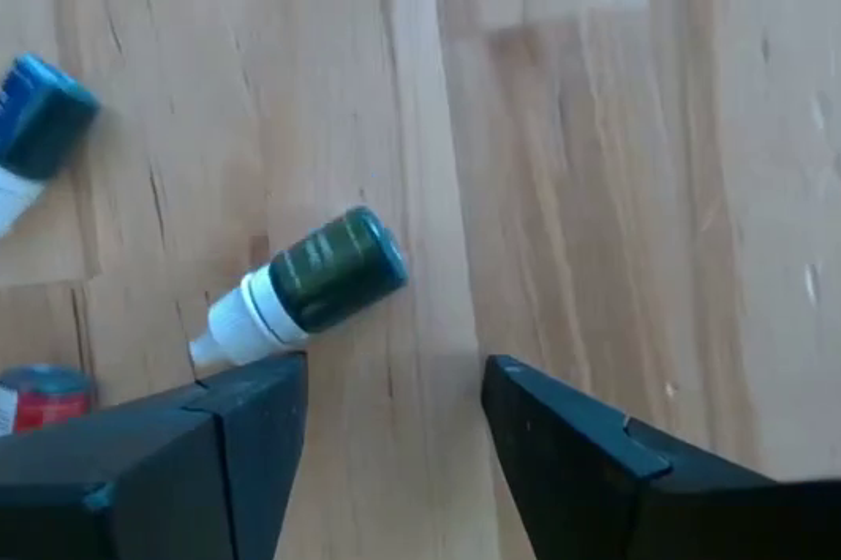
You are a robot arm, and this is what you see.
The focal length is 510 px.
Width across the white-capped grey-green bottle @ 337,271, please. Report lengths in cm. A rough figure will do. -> It's about 2 centimetres across.
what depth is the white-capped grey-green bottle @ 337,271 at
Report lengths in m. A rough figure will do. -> About 0.10 metres from the camera.
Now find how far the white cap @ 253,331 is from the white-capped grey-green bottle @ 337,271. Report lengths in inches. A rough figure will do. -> Roughly 1 inch.
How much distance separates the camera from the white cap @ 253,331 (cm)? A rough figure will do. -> 11 centimetres from the camera.
